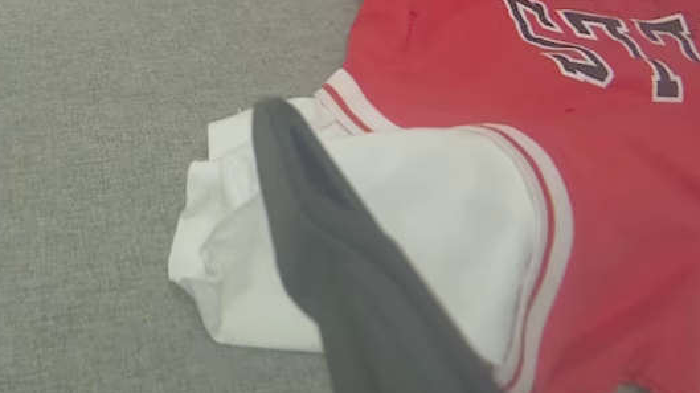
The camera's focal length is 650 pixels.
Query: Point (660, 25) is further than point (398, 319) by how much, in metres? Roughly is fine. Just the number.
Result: 0.28
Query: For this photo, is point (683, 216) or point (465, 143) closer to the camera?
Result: point (465, 143)
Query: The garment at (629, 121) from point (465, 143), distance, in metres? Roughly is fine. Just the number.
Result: 0.10
